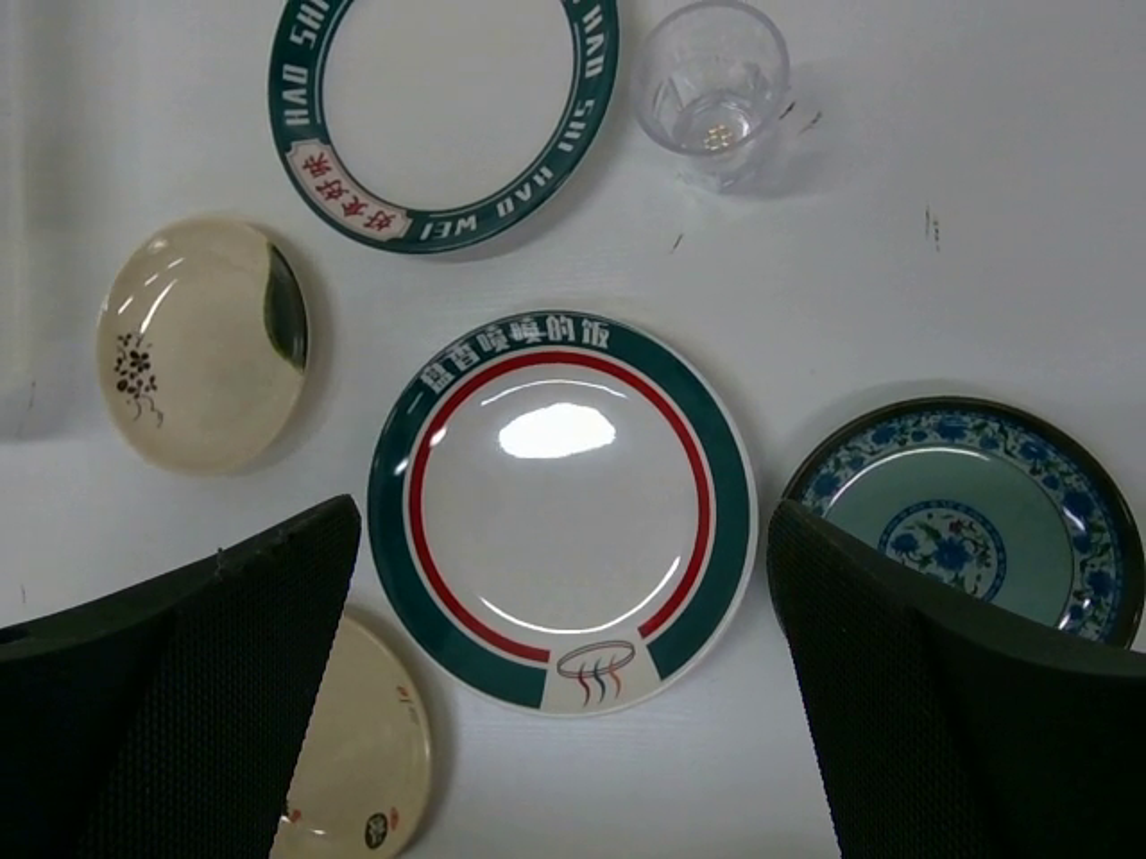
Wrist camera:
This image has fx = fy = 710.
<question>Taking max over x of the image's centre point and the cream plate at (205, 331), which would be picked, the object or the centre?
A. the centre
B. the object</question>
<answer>A</answer>
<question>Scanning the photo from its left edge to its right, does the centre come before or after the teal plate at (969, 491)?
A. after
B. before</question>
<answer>B</answer>
